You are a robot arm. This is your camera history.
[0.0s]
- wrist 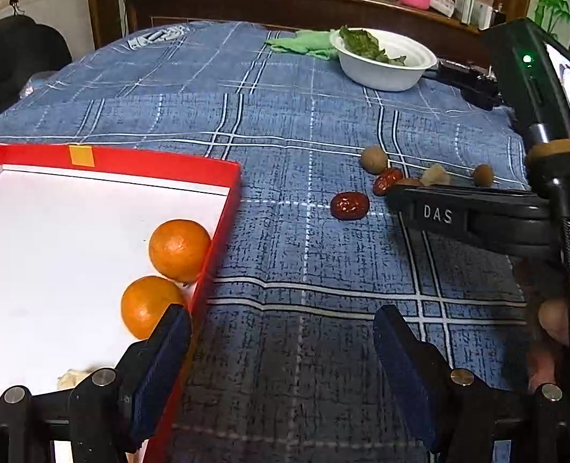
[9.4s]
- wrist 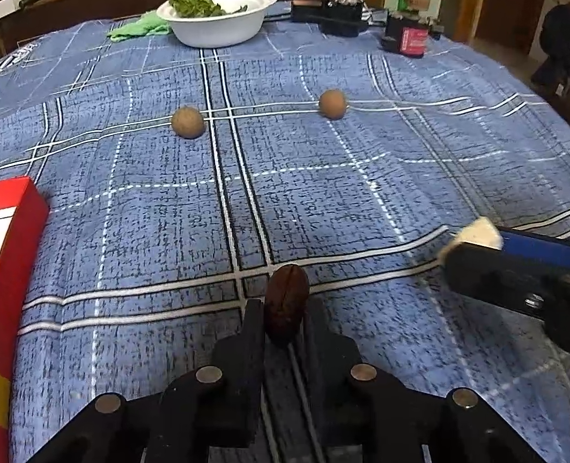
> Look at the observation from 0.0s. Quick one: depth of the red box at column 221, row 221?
approx. 177 mm
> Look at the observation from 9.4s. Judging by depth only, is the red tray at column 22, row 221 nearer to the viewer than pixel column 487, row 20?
yes
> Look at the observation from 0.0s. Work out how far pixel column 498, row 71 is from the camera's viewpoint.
approx. 108 mm
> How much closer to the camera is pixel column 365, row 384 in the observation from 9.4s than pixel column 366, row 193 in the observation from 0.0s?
171 mm
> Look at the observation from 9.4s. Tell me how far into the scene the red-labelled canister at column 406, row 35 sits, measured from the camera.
approx. 338 mm
